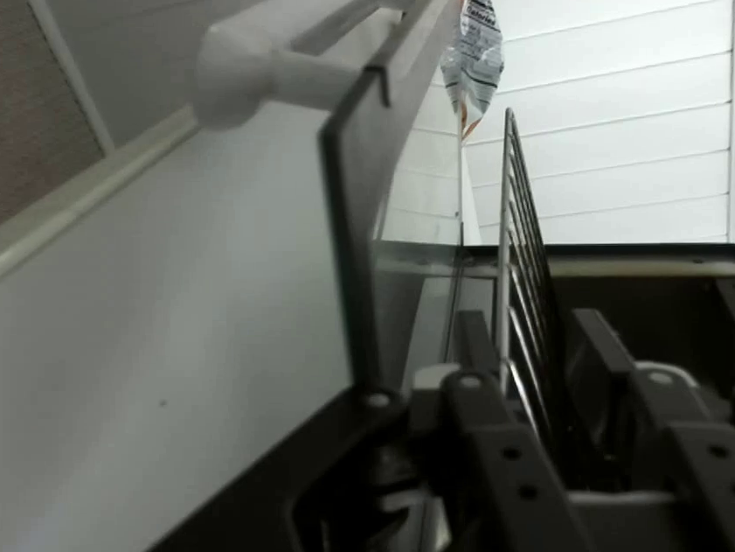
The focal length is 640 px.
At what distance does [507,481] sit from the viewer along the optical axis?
0.089 m

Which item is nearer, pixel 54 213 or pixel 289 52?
pixel 54 213

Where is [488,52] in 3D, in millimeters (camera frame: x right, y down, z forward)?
(88, -162, 457)

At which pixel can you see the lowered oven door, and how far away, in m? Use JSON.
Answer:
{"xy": [356, 192], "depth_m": 0.112}

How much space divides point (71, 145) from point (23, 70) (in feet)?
0.466

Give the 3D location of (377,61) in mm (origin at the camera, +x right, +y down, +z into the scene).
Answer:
(2, -47, 142)

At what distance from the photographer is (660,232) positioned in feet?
3.811

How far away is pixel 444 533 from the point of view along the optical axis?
0.800ft

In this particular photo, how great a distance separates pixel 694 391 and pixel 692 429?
24 millimetres

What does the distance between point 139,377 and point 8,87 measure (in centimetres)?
107.9

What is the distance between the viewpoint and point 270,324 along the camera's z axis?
20.4cm

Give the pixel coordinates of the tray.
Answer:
(519, 245)

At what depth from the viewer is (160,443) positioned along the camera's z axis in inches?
5.71

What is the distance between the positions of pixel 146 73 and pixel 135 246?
3.662 feet

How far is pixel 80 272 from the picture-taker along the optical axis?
12.8 centimetres

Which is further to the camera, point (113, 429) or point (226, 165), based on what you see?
point (226, 165)

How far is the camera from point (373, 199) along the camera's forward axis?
0.414ft

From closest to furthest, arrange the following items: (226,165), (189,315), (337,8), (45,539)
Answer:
(45,539), (189,315), (226,165), (337,8)

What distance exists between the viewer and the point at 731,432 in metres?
0.098
